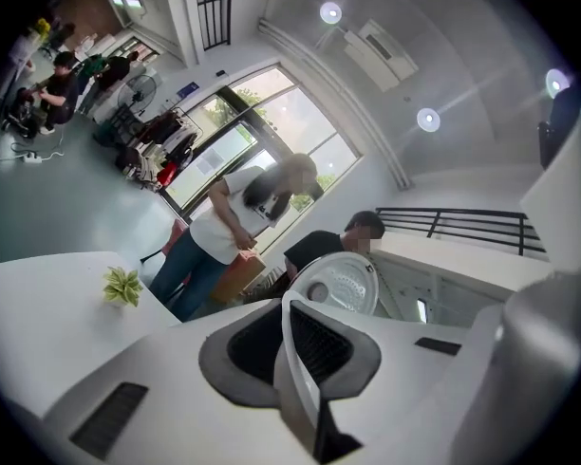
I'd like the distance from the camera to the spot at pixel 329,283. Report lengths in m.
Around 0.296 metres.

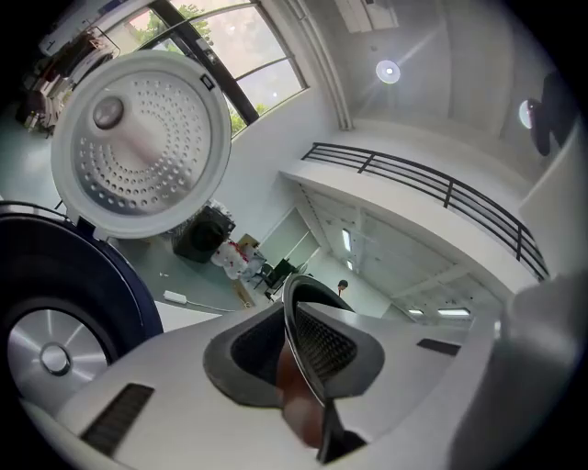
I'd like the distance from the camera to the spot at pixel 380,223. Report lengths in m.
Around 2.356 metres.

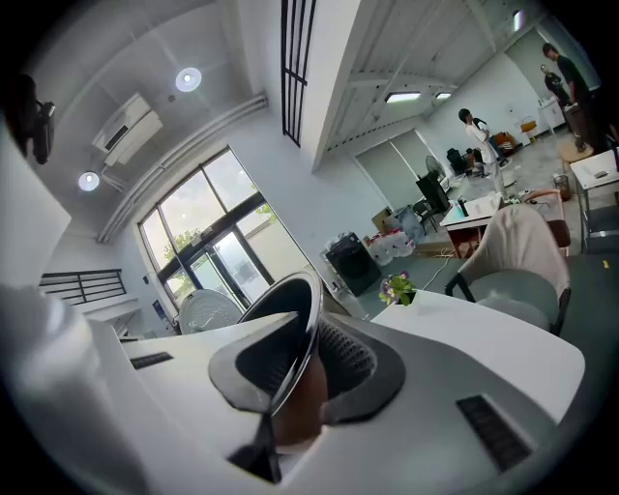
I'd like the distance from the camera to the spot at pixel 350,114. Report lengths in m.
Around 2.137 metres.

